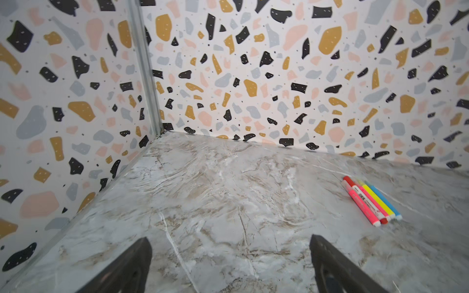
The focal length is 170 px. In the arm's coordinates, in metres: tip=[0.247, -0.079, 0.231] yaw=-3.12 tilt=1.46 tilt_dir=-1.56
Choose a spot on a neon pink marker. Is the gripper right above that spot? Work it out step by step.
Neon pink marker: pixel (370, 216)
Going straight down, the gripper lands: below the image
Error right in the image ≈ 0.348 m
Error up in the image ≈ 0.194 m
Image right, in the arm's axes = (cos(yaw), sin(yaw)) = (cos(-3.12), sin(-3.12)) = (-1.000, -0.022)
Image up, in the arm's axes = (-sin(yaw), cos(yaw)) = (0.022, -1.000)
Move = error right * image right + error up * image up = 0.348 * (-1.000, -0.022) + 0.194 * (0.022, -1.000) = (-0.344, -0.202) m
New position = tip + move = (0.247, -0.079) + (-0.344, -0.202) = (-0.097, -0.281) m
Length of the move = sqrt((-0.344)^2 + (-0.202)^2) = 0.399 m
Lined up (within 0.02 m)? 0.399 >= 0.02, so no
